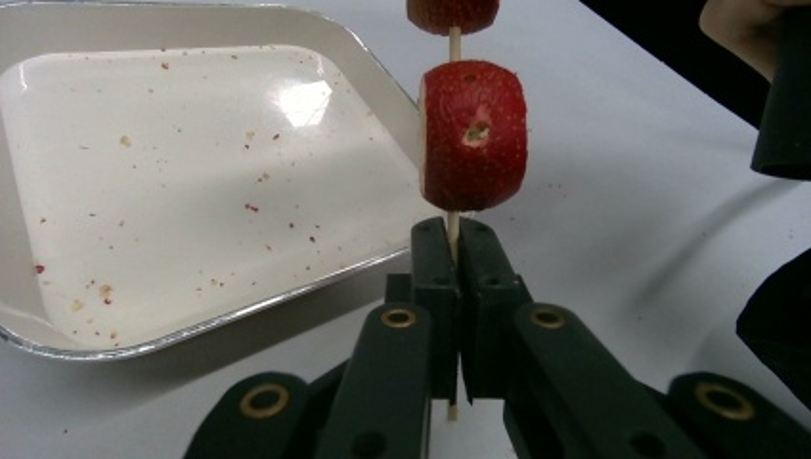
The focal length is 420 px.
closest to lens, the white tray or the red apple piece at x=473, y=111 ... red apple piece
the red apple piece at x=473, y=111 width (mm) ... 22
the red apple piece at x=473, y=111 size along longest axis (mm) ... 33
